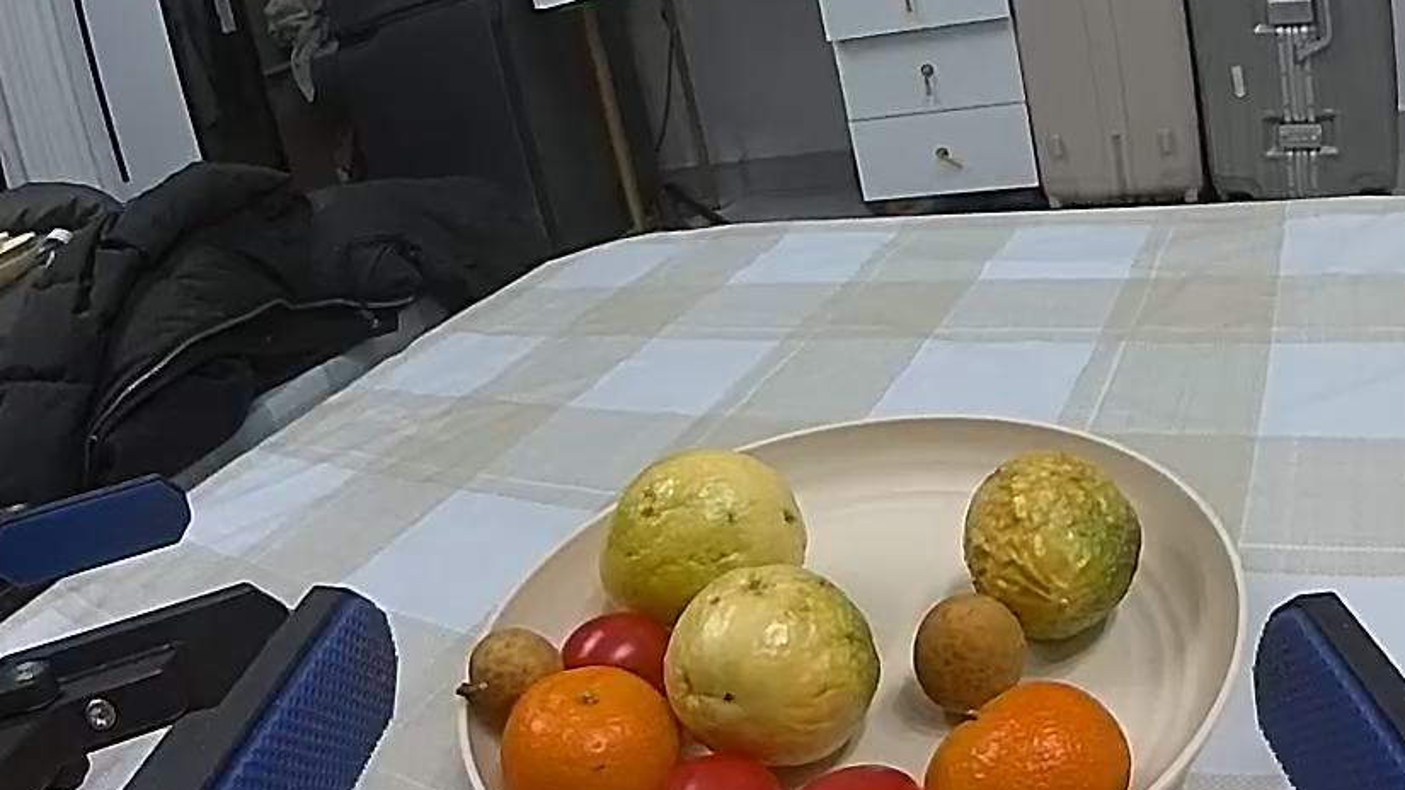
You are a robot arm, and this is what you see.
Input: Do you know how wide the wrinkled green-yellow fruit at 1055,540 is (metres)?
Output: 0.045
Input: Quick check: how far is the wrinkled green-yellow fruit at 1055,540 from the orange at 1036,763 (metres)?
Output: 0.068
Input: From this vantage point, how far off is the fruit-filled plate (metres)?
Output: 0.344
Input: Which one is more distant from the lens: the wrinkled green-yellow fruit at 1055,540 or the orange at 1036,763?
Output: wrinkled green-yellow fruit
